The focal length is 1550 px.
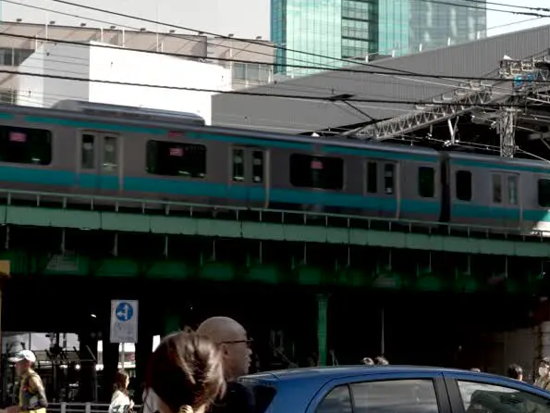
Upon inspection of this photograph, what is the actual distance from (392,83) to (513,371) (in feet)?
183

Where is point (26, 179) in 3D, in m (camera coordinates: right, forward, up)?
(-6.39, 40.47, 0.71)

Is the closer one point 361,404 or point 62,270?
point 361,404

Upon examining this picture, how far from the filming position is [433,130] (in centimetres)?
7657

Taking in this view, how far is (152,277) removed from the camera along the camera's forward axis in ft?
147

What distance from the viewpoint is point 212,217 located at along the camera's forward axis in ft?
144

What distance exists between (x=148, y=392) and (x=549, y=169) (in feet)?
152

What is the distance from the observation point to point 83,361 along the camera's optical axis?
6372cm

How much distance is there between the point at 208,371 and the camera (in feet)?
14.5

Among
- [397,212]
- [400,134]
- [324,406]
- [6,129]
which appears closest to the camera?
[324,406]

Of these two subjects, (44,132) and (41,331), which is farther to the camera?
(41,331)

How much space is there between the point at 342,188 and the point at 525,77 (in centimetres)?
680

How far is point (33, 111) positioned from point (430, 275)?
15.7 meters

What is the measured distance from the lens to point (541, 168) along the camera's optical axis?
163ft

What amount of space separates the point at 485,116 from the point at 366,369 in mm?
44306

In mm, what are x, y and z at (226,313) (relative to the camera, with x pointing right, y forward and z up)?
(-1773, 57711, -3959)

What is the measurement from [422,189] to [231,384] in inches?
1579

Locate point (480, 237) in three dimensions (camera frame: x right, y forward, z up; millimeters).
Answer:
(6507, 48794, -988)

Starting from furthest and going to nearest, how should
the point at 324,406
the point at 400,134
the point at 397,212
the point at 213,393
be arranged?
the point at 400,134
the point at 397,212
the point at 324,406
the point at 213,393

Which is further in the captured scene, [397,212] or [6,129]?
[397,212]

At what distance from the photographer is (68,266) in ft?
142

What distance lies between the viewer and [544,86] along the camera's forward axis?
48132 millimetres

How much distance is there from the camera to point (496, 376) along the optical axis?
31.0 feet
